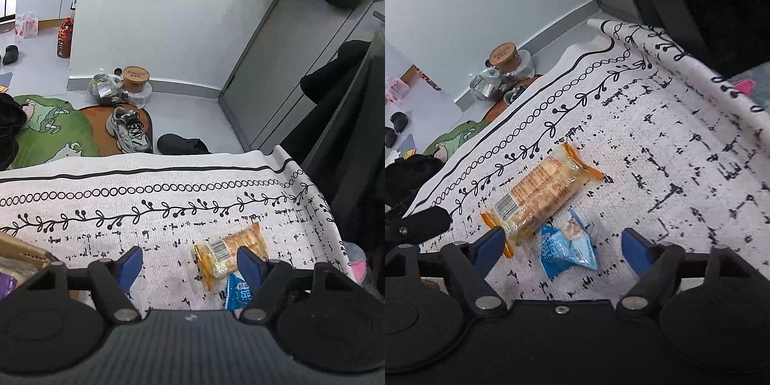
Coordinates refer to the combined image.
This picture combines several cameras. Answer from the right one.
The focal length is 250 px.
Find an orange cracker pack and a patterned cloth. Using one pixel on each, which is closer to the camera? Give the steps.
Orange cracker pack: at (542, 191), depth ≈ 20.0 cm
Patterned cloth: at (689, 158), depth ≈ 17.6 cm
Depths: 17.6 < 20.0
Closer: patterned cloth
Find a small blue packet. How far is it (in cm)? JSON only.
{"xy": [565, 248], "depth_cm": 16.6}
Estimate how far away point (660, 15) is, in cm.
16.0
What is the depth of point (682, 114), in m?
0.192
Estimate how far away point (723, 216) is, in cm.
14.9
